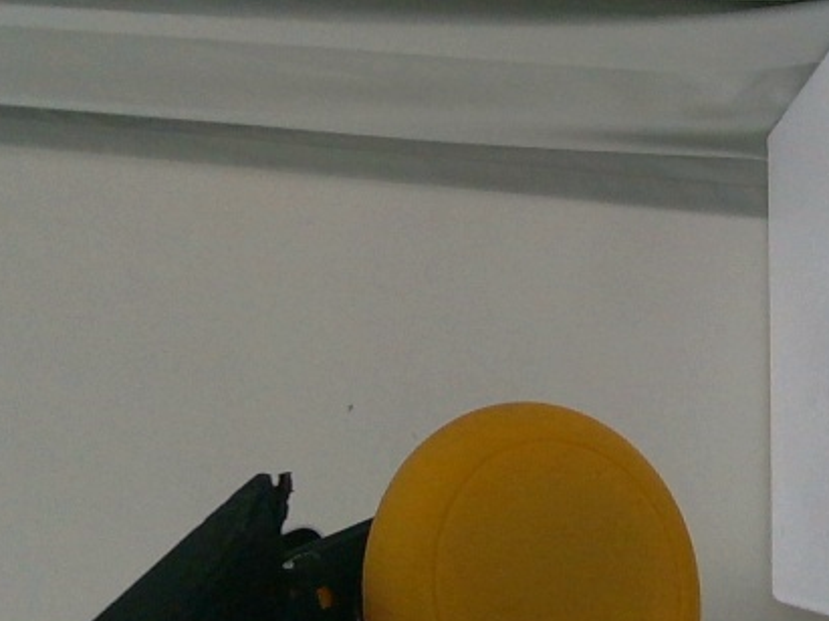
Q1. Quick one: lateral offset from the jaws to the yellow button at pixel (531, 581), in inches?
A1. The arm's lateral step to align the jaws with the yellow button at pixel (531, 581) is 0.2 inches left.

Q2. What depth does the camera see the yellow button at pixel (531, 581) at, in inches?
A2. The camera sees the yellow button at pixel (531, 581) at a depth of 3.2 inches.

